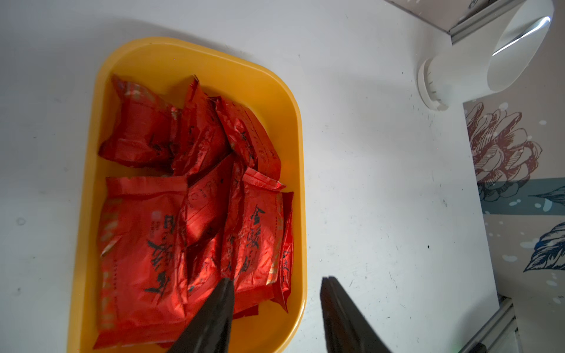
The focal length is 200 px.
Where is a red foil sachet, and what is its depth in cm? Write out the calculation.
Position in the image: (136, 146)
Edges: (133, 167), (147, 88)
Size in the image = √((147 - 133)² + (167 - 88)²) = 80 px
Physical size ≈ 5.7 cm
Distance from the camera = focal length × physical size / size in the image = 200 × 5.7 / 80 = 14.2 cm
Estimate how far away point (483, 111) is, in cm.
57.5
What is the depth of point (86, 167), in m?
0.125
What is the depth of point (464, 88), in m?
0.386
